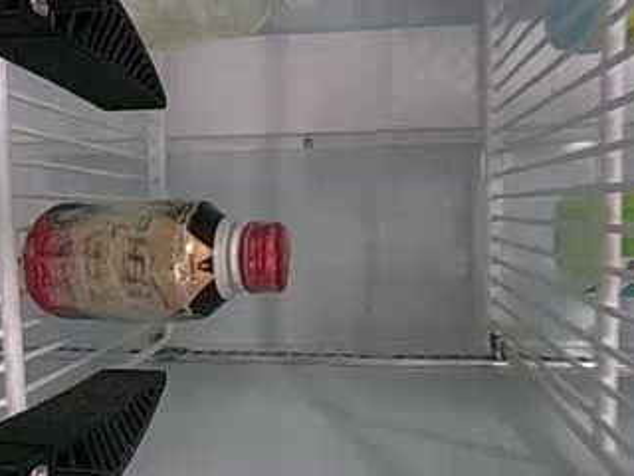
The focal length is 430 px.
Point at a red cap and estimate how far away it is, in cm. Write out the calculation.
Location: (264, 258)
Edges: (264, 223), (264, 292)
Size in the image = 292 - 223 = 69 px
Physical size ≈ 3.5 cm
Depth = focal length * physical size / size in the image = 430 * 3.5 / 69 = 21.8 cm
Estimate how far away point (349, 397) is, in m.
0.284
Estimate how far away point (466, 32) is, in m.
0.350
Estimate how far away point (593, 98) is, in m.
0.344
